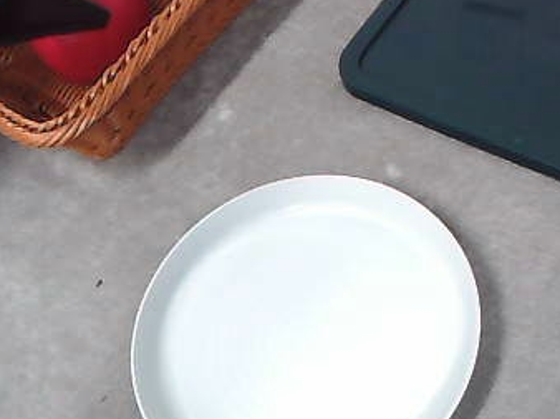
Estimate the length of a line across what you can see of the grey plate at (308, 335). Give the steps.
Physical size ≈ 18.6 cm
Opposite edges: (131, 341), (479, 341)
Size in the image = 479 - 131 = 348 px
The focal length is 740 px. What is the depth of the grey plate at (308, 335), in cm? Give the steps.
Distance = focal length · physical size / size in the image = 740 · 18.6 / 348 = 39.6 cm
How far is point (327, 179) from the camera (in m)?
0.42
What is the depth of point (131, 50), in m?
0.45
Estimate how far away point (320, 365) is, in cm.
39.0
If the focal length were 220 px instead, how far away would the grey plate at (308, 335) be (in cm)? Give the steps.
Distance = focal length · physical size / size in the image = 220 · 18.6 / 348 = 11.8 cm
